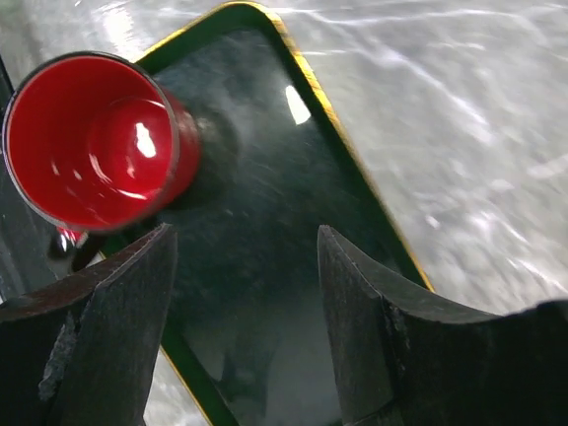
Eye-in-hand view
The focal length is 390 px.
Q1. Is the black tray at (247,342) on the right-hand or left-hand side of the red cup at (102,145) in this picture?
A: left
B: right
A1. B

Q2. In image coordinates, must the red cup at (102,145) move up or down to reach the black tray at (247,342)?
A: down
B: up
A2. A

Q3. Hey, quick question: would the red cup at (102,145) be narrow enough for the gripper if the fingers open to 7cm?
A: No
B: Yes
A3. A

